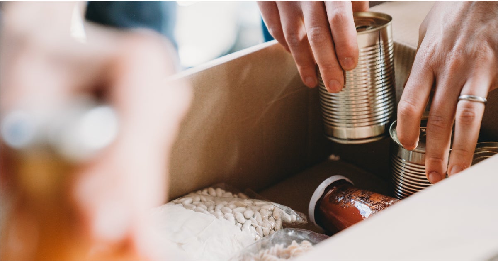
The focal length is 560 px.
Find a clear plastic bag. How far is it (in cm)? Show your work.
Position in the image: (241, 210)
Edges: (168, 202), (305, 223)
Span in the image = √((305 - 168)² + (223 - 202)²) = 139 px
True span ≈ 13.0 cm
Depth = focal length · true span / span in the image = 560 · 13.0 / 139 = 52.4 cm
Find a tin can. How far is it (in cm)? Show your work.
Position in the image: (364, 86)
Edges: (349, 143), (383, 14)
Span in the image = √((383 - 349)² + (143 - 14)²) = 133 px
True span ≈ 12.5 cm
Depth = focal length · true span / span in the image = 560 · 12.5 / 133 = 52.6 cm
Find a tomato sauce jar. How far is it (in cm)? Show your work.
Position in the image: (344, 203)
Edges: (308, 208), (399, 199)
Span in the image = √((399 - 308)² + (208 - 199)²) = 91 px
True span ≈ 8.5 cm
Depth = focal length · true span / span in the image = 560 · 8.5 / 91 = 52.3 cm
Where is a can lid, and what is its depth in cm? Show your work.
Position in the image: (321, 193)
Edges: (307, 215), (337, 174)
Span in the image = √((337 - 307)² + (215 - 174)²) = 51 px
True span ≈ 4.9 cm
Depth = focal length · true span / span in the image = 560 · 4.9 / 51 = 53.8 cm
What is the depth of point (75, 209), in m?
0.517
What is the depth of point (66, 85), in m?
0.527
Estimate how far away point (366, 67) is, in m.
0.509
